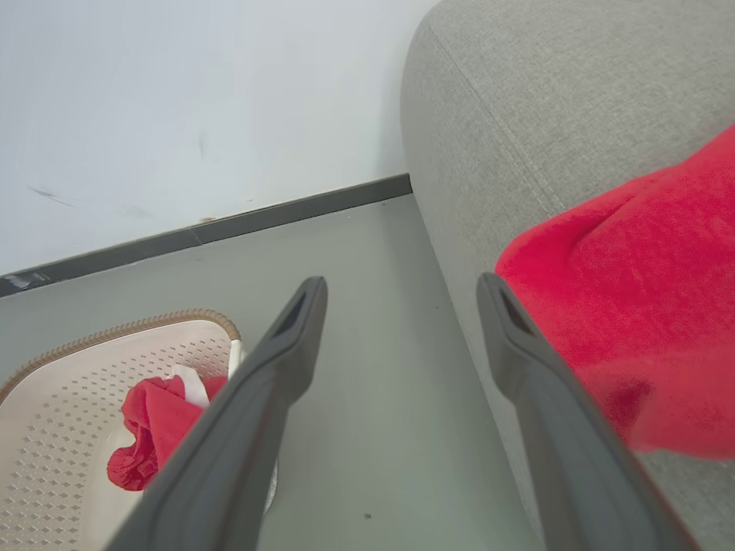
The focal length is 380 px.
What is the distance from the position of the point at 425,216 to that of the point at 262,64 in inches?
11.22

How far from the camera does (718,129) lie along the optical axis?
0.156 metres

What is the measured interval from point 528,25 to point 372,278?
0.386 metres

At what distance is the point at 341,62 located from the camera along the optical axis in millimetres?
482

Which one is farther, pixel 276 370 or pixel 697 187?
pixel 697 187

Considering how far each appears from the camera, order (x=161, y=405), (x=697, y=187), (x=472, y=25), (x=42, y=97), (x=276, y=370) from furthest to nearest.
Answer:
(x=42, y=97) > (x=161, y=405) > (x=472, y=25) > (x=697, y=187) > (x=276, y=370)

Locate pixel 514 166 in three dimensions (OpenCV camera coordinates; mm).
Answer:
(87, -65, 220)

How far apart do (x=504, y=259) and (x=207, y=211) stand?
0.593 m

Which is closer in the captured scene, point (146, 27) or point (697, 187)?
point (697, 187)

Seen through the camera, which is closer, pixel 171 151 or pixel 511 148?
pixel 511 148

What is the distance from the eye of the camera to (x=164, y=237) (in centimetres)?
68.3

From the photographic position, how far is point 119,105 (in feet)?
1.613

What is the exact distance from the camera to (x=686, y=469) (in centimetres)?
12.4

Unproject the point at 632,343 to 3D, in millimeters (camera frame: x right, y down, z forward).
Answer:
(103, 26, 142)

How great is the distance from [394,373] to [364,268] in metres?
0.181

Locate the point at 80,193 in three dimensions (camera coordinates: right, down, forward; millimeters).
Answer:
(-447, -128, 592)

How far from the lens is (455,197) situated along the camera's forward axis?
28.9cm

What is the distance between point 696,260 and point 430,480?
0.364 m

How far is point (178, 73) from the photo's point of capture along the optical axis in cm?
46.9

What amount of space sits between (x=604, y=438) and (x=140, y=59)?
57.7cm

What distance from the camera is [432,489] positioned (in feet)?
1.333

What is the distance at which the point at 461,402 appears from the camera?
452 millimetres

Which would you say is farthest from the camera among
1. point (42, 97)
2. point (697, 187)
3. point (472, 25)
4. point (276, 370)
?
point (42, 97)
